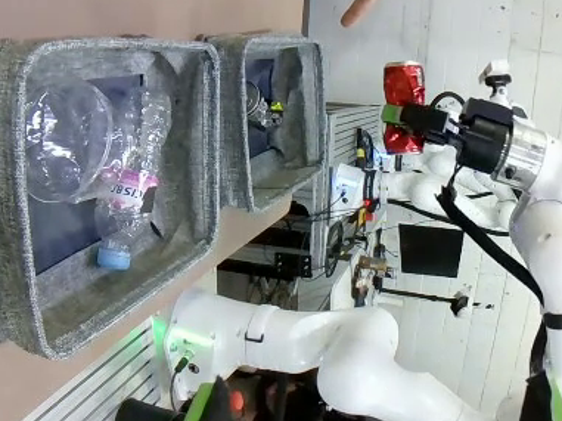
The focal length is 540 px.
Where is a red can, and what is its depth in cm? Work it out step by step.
Pixel: (403, 74)
Opposite edges: (384, 83), (424, 83)
Size in pixels = 424 - 384 = 40 px
Actual size ≈ 5.3 cm
Distance = focal length * actual size / size in pixels = 540 * 5.3 / 40 = 71.5 cm
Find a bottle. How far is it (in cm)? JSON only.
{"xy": [146, 110], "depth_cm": 50.0}
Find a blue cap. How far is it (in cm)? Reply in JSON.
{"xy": [114, 259], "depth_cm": 46.6}
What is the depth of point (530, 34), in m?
3.138
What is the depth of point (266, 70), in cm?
80.3
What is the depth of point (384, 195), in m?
2.047
